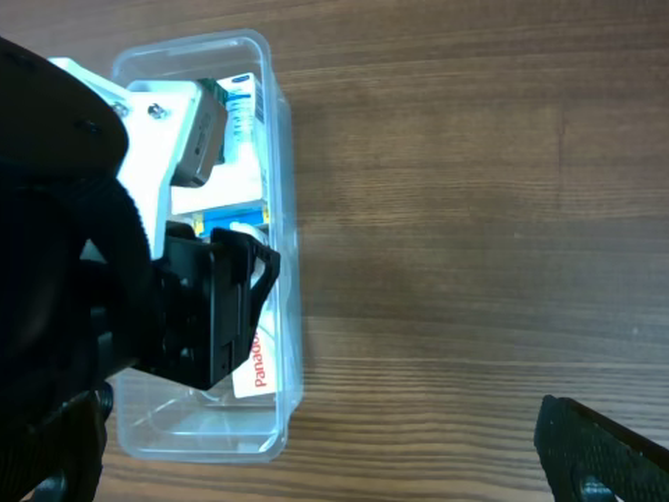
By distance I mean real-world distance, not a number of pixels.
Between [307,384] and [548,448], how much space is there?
339 millimetres

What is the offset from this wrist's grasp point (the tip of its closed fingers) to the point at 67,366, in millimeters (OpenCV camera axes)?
(-86, 3, 50)

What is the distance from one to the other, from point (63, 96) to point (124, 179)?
3.05 inches

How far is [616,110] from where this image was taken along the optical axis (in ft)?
1.258

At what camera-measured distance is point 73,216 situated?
105 mm

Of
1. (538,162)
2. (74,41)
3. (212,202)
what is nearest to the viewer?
(212,202)

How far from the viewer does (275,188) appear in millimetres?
337

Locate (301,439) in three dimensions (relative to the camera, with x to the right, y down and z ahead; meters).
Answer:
(-0.030, 0.172, 0.411)

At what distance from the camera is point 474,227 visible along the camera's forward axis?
397mm

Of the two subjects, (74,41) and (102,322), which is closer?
(102,322)

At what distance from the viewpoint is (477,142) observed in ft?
1.318

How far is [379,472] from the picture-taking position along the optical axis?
39.8 centimetres

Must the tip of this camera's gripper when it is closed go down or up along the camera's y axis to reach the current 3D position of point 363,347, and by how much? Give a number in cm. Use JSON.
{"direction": "down", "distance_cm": 5.2}

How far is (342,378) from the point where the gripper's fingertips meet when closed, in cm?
32.4

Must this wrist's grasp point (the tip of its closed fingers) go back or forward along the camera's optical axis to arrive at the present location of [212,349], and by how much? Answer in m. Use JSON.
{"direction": "forward", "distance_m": 0.091}

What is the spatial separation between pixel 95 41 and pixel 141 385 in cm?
36.4

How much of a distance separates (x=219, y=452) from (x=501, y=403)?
0.233 meters

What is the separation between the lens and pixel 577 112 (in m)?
0.389

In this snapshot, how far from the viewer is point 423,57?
0.416 m

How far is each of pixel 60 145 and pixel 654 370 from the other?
43.5 cm

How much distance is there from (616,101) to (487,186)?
0.129 meters

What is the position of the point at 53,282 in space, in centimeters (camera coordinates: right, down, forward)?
(-7.0, 0.8, 11.1)

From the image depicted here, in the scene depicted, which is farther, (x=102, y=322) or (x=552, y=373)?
(x=552, y=373)

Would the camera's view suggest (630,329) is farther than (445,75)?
No

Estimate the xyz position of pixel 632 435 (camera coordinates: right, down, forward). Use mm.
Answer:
(48, 30, 73)

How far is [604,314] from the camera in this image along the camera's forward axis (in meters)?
0.375

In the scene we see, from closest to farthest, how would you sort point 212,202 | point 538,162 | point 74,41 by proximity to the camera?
point 212,202 → point 538,162 → point 74,41
